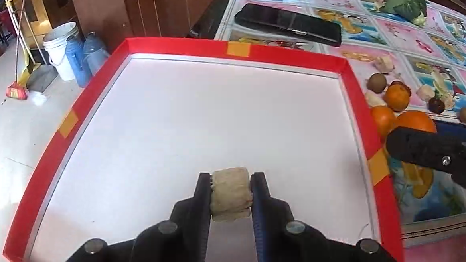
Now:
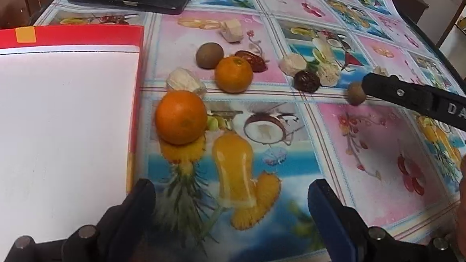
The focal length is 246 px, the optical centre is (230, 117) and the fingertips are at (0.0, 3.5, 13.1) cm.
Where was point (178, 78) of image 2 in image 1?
[373, 98]
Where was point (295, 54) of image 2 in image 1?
[425, 84]
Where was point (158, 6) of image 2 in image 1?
[323, 38]
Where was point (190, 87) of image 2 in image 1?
[381, 105]
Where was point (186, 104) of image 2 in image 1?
[389, 116]
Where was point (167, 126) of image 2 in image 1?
[380, 130]
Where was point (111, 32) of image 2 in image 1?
[319, 60]
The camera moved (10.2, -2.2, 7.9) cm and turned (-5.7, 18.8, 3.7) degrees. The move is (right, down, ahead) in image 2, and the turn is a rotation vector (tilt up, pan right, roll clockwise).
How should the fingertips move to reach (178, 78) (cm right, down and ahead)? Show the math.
Same point in image 1: (373, 98)
Lens distortion: too large to triangulate
Depth by eye ≈ 17.5 cm
Right of the camera = (x - centre x) * depth / focal length = (178 - 230) * 17.5 / 246 = -3.7 cm
Down from the camera = (y - centre y) * depth / focal length = (78 - 117) * 17.5 / 246 = -2.8 cm
From the fingertips = (right, down, depth) - fingertips = (-3.7, -2.8, 17.5) - (0.0, 3.5, 13.1) = (-3.7, -6.3, 4.4) cm
Would closing now pinch that exact spot? no
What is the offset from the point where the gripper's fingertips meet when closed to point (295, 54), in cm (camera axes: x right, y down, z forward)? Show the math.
Same point in image 1: (425, 84)
Lens distortion: too large to triangulate
Depth by eye ≈ 24.0 cm
Right of the camera ≈ 6.6 cm
Down from the camera ≈ -6.4 cm
From the fingertips = (right, down, depth) - fingertips = (6.6, -6.4, 24.0) - (0.0, 3.5, 13.1) = (6.6, -9.9, 10.9) cm
Would closing now pinch that exact spot? no
